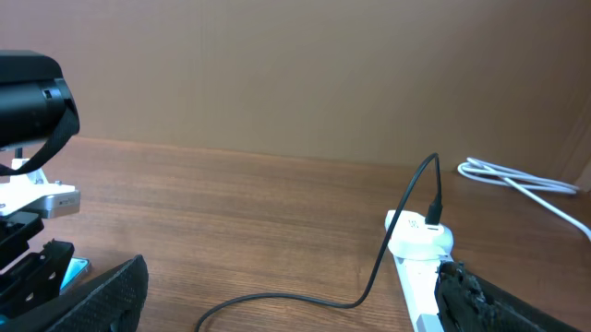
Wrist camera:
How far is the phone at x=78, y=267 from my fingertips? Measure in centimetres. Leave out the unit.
32.5
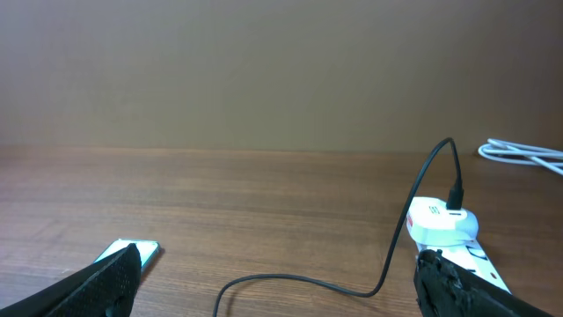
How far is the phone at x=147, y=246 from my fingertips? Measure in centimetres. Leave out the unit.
33.1
